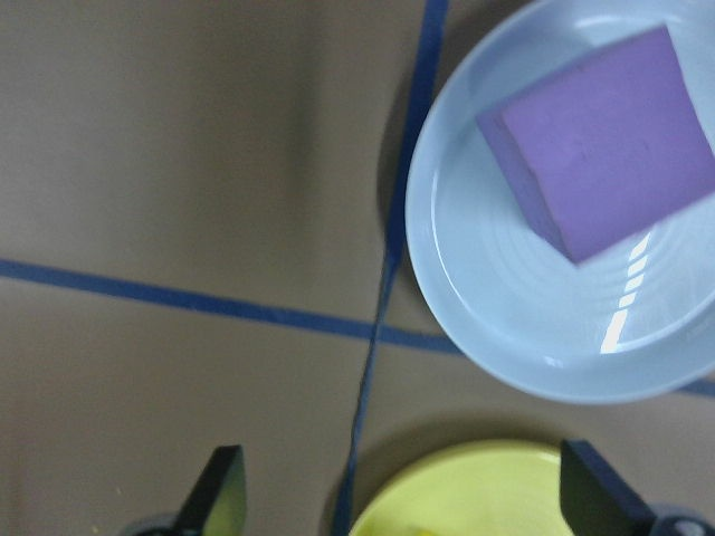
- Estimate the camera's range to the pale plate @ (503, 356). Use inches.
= 10.2
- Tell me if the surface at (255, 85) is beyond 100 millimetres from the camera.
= yep
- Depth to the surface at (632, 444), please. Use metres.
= 0.288
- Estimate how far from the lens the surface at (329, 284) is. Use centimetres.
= 26.7
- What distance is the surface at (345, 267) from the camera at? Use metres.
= 0.264
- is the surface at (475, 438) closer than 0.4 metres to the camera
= yep
